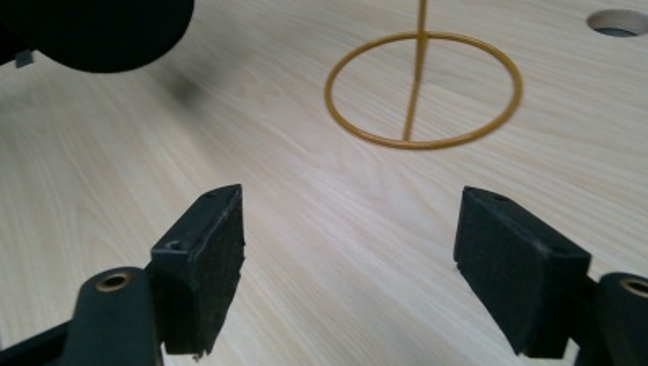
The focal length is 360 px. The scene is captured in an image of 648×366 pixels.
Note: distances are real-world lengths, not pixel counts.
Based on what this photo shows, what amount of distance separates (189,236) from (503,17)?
0.389 m

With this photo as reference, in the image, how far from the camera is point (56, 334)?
5.8 centimetres

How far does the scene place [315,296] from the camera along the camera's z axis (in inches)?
7.93

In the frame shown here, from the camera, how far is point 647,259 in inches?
7.39

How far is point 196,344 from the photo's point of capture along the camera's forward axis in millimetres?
69

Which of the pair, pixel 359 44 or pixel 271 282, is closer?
pixel 271 282

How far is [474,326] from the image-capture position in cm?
17.9

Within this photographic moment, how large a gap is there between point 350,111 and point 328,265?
0.461ft

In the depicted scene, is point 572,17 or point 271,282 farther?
point 572,17

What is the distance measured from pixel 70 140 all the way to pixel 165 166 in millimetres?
129

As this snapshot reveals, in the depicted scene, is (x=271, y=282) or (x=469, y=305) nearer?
(x=469, y=305)

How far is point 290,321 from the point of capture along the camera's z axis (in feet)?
0.639

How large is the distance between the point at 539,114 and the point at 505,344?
0.172 meters

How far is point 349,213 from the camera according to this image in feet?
0.768

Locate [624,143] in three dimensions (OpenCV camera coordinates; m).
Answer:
(0.197, -0.026, 0.235)

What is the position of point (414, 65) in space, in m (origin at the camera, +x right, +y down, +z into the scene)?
(0.076, -0.099, 0.299)

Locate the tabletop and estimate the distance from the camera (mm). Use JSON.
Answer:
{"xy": [619, 20], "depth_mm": 324}

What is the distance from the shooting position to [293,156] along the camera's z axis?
0.276 metres
